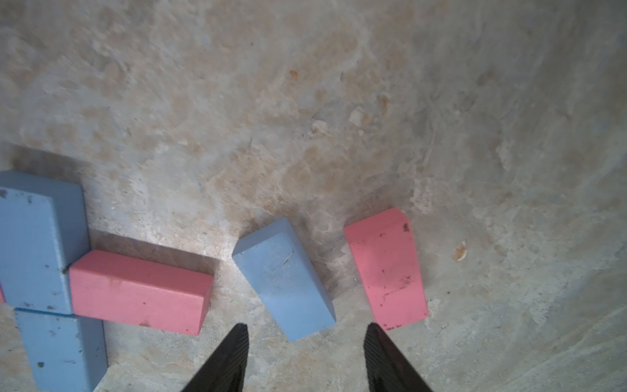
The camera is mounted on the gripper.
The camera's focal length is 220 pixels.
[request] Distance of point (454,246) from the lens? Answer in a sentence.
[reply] Its depth is about 0.124 m.
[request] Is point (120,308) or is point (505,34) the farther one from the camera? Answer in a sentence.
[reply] Point (120,308) sits farther back.
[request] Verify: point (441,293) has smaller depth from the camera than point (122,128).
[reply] nope
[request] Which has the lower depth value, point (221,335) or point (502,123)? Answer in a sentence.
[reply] Point (502,123) is nearer.
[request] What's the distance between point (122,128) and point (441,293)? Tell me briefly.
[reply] Estimated: 0.186 m.
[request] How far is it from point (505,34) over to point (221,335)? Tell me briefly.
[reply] 0.200 m
